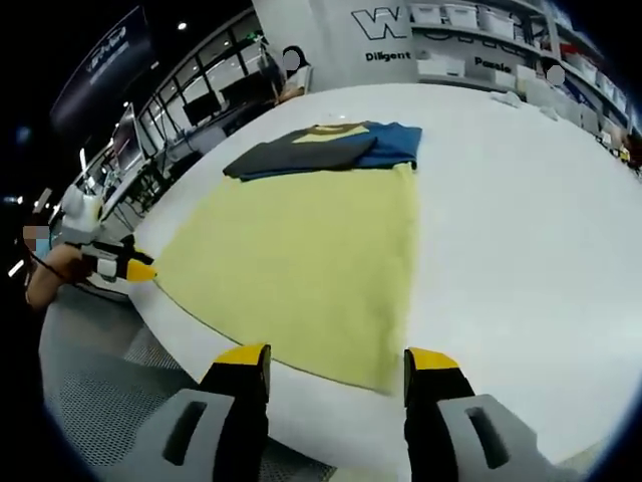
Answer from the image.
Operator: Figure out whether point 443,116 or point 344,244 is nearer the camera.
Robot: That's point 344,244.
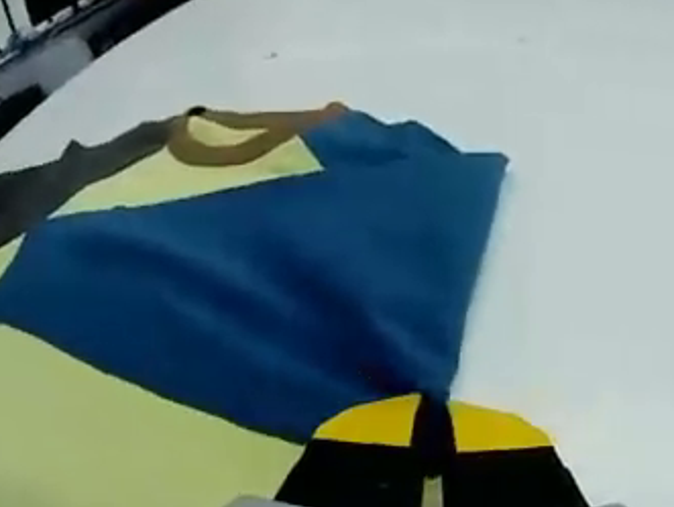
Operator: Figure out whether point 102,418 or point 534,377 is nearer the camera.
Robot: That's point 534,377.
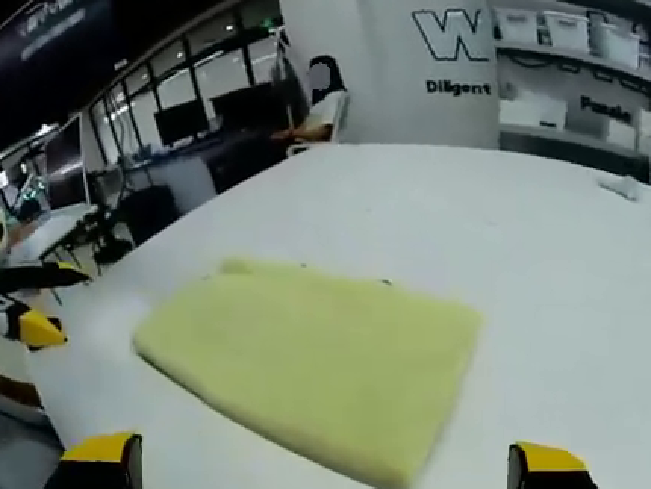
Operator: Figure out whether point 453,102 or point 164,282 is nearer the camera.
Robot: That's point 164,282.
